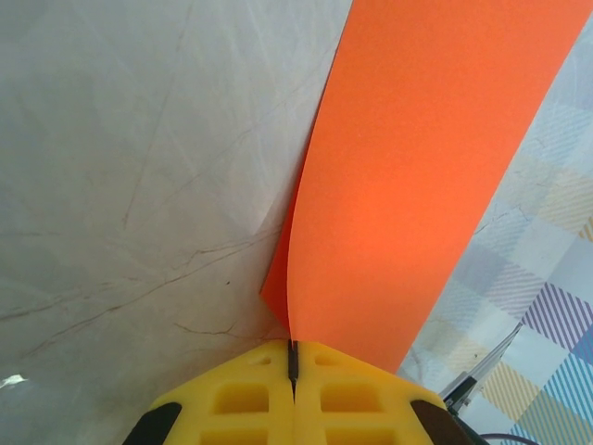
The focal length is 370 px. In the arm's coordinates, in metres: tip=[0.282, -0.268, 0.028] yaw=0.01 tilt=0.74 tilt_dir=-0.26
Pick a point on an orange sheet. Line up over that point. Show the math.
Orange sheet: pixel (437, 83)
Spot straight below the gripper: (269, 336)
Gap right in the image ≈ 0.056 m
Gap up in the image ≈ 0.056 m
Image right, in the arm's axes = (cos(yaw), sin(yaw)) = (cos(0.01), sin(0.01)) = (1.000, 0.010)
Image up, in the arm's axes = (-sin(yaw), cos(yaw)) = (-0.010, 1.000)
Move = gap right × image right + gap up × image up = 0.056 × (1.000, 0.010) + 0.056 × (-0.010, 1.000) = (0.055, 0.057) m
Target = tip + move = (0.282, -0.268) + (0.055, 0.057) = (0.337, -0.211) m
Distance to move = √(0.055² + 0.057²) = 0.079 m
Lined up to begin with (within 0.02 m)? 0.079 ≥ 0.02, so no
